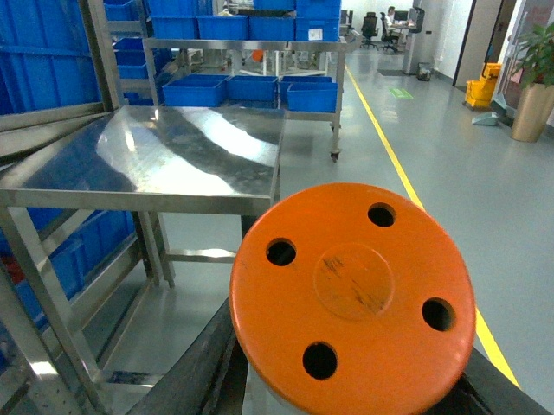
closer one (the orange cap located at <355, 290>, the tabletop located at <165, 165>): the orange cap
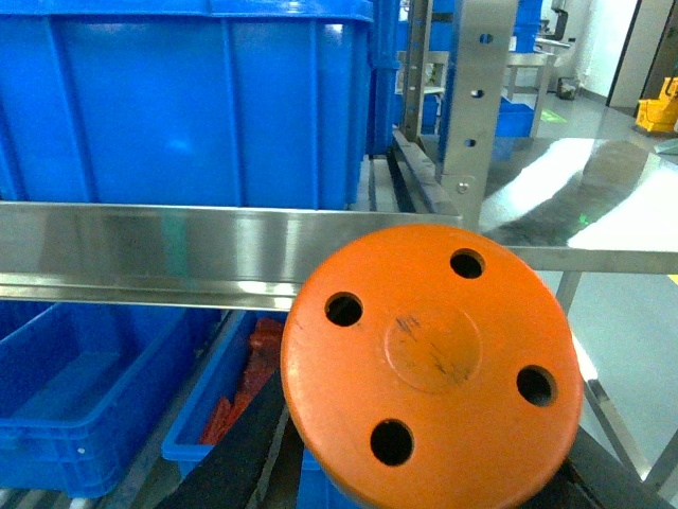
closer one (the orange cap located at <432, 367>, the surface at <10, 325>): the orange cap located at <432, 367>
